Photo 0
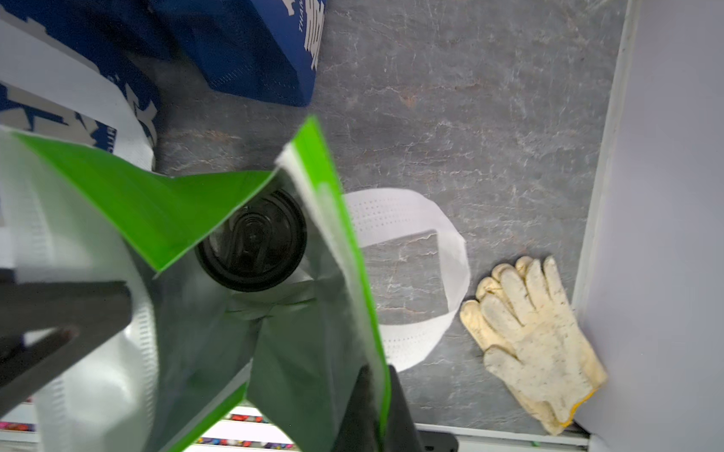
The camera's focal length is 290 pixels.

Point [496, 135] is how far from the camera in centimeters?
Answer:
40.1 cm
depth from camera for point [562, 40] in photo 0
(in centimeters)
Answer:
41.3 cm
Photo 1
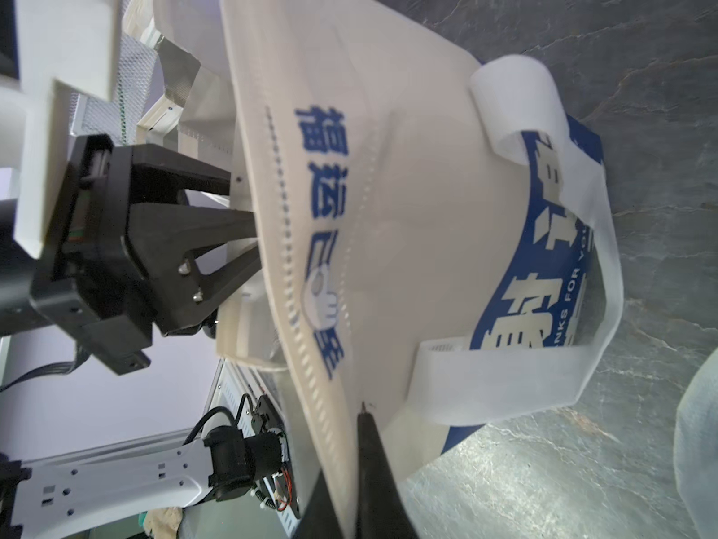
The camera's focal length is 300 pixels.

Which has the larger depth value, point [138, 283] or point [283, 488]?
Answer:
point [283, 488]
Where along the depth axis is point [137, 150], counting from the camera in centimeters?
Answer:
13.8 cm
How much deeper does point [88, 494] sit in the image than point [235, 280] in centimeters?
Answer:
18.4 cm
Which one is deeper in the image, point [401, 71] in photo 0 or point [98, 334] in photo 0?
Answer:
point [401, 71] in photo 0
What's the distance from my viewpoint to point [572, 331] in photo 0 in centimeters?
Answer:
41.0 cm
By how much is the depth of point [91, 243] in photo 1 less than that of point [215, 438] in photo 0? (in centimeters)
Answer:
25.2 cm
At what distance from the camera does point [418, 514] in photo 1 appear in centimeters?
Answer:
35.7 cm
